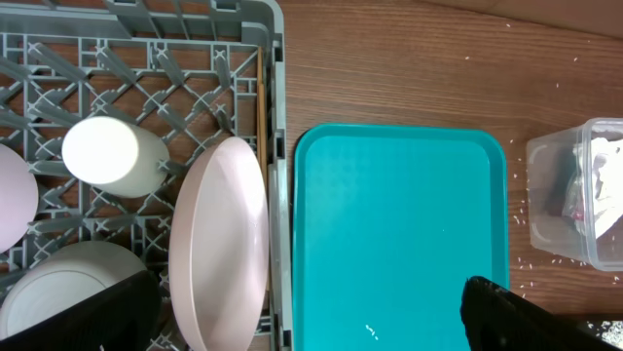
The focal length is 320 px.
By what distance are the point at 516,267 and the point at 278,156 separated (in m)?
0.396

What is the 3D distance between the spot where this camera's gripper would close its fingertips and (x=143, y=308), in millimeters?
47

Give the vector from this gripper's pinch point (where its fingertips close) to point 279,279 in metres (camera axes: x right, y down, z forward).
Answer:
(-0.030, 0.063, 0.201)

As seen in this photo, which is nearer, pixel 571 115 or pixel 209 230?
pixel 209 230

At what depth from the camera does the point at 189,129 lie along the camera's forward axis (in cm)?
37.8

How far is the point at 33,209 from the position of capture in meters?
0.301

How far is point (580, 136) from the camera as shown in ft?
1.253

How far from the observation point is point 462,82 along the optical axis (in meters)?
0.461

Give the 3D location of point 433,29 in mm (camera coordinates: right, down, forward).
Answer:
(176, -212, 456)

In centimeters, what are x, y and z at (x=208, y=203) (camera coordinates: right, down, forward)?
(-8.7, 2.3, 26.7)

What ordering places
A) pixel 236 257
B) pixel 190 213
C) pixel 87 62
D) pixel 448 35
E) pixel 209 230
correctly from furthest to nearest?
pixel 448 35 > pixel 87 62 > pixel 236 257 > pixel 209 230 > pixel 190 213

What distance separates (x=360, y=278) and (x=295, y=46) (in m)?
0.315

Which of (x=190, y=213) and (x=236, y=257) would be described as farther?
(x=236, y=257)

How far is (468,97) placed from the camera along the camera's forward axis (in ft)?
1.515

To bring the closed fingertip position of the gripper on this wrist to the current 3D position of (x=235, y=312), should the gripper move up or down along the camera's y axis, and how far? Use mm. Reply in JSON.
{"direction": "down", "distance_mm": 89}

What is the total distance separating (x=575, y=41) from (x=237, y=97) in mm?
544

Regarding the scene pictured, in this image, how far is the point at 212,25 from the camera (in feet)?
1.137

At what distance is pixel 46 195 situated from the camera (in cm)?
31.9

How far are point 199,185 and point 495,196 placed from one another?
0.417 m

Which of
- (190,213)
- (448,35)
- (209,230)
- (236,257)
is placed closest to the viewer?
(190,213)

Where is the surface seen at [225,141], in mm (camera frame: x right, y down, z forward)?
(-71, -28, 258)

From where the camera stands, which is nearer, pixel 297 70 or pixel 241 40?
pixel 241 40

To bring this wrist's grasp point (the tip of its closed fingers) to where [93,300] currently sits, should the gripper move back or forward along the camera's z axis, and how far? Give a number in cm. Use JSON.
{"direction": "back", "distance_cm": 2.4}

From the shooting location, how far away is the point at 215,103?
386mm

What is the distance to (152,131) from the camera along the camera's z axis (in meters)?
0.370

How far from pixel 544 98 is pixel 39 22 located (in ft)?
2.178

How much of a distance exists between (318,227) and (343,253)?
46 millimetres
